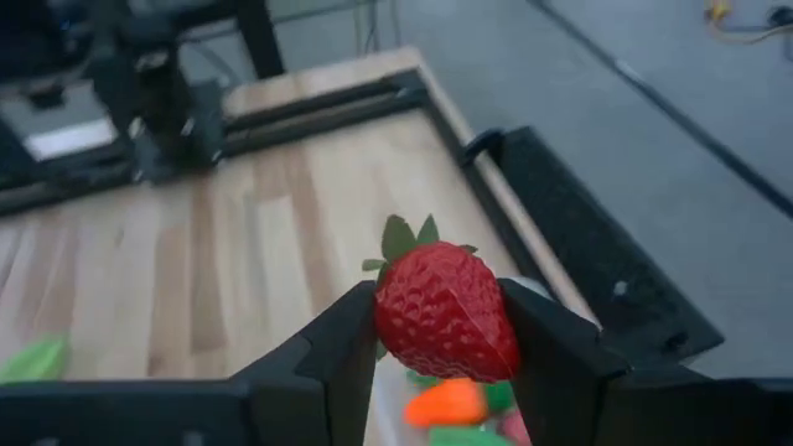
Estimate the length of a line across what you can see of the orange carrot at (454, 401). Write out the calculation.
Real span ≈ 6.5 cm
Edge pixels: (408, 404), (485, 400)
Apparent span = sqrt((485 - 408)^2 + (404 - 400)^2) = 77 px
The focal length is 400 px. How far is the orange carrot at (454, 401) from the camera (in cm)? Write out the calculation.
Distance = focal length * real span / apparent span = 400 * 6.5 / 77 = 33.8 cm
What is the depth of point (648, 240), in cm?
146.2
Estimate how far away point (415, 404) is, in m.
0.346
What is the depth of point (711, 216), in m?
1.512
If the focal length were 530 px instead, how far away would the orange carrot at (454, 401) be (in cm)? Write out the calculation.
Distance = focal length * real span / apparent span = 530 * 6.5 / 77 = 44.7 cm
